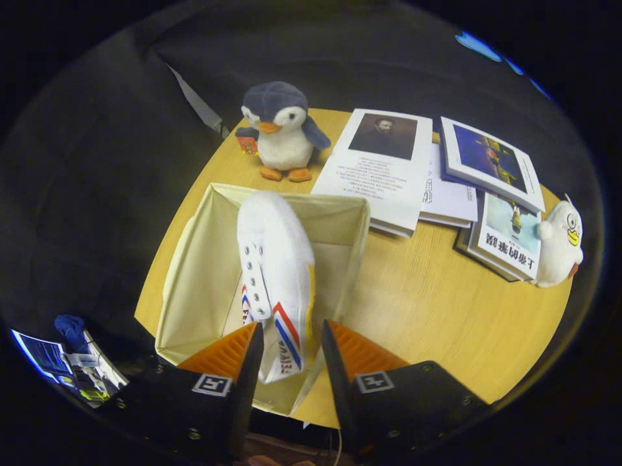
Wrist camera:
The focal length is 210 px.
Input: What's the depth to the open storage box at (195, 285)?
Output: about 250 mm
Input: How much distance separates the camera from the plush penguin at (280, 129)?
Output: about 290 mm
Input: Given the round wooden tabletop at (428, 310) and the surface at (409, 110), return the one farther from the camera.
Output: the surface at (409, 110)
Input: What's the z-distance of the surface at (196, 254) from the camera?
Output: about 245 mm
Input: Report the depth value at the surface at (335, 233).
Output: about 298 mm
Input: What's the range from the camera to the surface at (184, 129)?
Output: about 688 mm
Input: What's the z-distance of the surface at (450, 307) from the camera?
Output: about 283 mm
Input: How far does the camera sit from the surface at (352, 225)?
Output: about 257 mm
